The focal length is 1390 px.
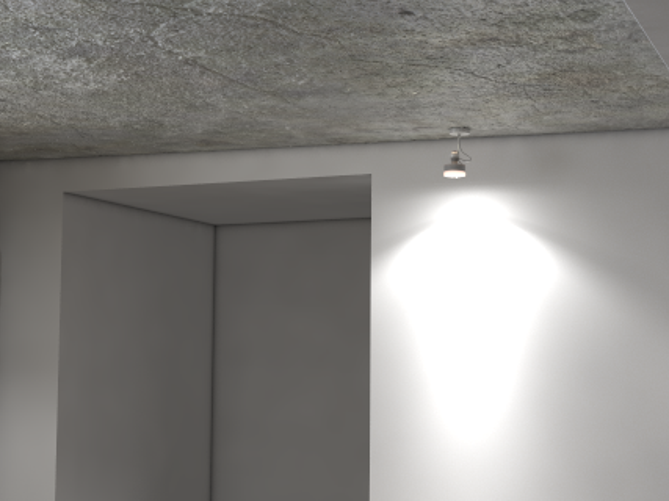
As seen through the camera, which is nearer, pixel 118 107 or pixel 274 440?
pixel 118 107

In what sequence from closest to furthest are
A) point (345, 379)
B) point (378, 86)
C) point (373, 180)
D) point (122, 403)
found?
point (378, 86) → point (373, 180) → point (122, 403) → point (345, 379)

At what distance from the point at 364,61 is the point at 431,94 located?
0.49 m

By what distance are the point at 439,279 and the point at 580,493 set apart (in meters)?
0.89

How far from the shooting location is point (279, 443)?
6584mm

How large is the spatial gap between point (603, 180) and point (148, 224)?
2252mm

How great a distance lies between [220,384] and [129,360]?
2.69 ft

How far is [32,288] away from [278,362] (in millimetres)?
1472

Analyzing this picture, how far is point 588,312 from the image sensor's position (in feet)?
15.6

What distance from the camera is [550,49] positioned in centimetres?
355

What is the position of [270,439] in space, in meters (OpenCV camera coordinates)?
(-0.30, 0.89, 6.60)

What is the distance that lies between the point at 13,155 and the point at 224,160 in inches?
34.2

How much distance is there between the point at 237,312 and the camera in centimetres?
672

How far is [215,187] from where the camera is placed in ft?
17.7

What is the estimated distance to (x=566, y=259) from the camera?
4.78 metres

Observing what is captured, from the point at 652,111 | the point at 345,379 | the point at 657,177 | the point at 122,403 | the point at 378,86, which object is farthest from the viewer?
the point at 345,379

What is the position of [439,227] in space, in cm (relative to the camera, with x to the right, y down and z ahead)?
(38, -8, 496)

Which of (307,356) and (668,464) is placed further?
(307,356)

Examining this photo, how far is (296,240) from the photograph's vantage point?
21.8 feet

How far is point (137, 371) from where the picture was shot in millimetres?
6051

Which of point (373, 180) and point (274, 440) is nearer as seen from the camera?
point (373, 180)

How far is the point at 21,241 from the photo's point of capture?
5578 mm

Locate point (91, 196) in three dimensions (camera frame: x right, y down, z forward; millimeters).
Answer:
(-983, -220, 5673)
